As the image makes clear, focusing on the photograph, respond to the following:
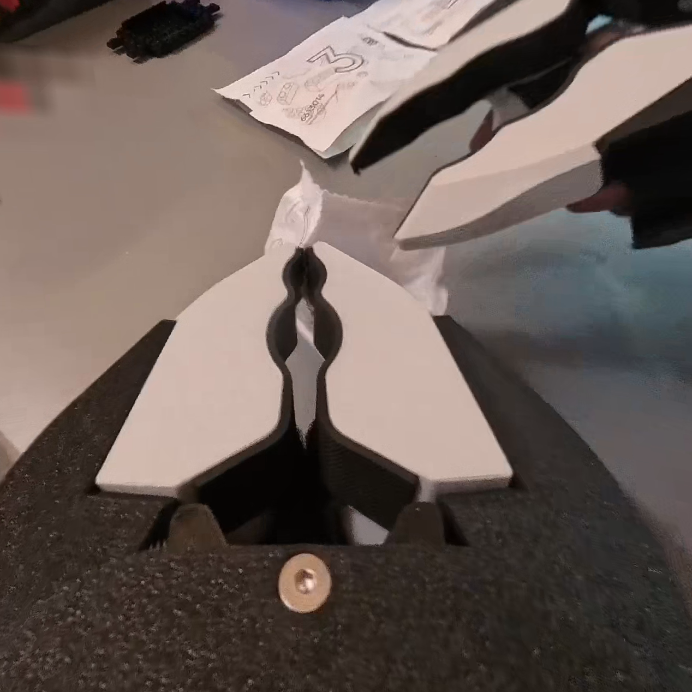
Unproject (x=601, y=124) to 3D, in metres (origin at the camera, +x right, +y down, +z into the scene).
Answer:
(0.063, -0.056, 0.108)

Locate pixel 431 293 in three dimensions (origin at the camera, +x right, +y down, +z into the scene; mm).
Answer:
(29, -20, 156)

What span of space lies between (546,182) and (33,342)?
221 mm

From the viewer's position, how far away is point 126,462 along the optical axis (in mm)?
68

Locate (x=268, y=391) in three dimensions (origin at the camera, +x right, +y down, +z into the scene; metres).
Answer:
(-0.014, 0.007, 0.080)

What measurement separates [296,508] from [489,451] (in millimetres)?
119

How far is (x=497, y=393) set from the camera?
0.083 metres

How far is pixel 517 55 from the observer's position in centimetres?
13.9

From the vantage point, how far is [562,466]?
0.073 metres

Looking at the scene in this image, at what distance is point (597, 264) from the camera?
23.3 centimetres

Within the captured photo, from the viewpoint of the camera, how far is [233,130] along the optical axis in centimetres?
26.8

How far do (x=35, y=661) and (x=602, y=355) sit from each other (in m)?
0.221

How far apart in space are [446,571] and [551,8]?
16.3 centimetres

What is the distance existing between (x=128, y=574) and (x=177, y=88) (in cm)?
33.4

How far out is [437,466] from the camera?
0.233ft

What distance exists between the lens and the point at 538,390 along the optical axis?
20.3cm

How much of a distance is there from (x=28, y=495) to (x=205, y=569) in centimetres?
3.1

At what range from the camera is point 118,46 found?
30.1 centimetres
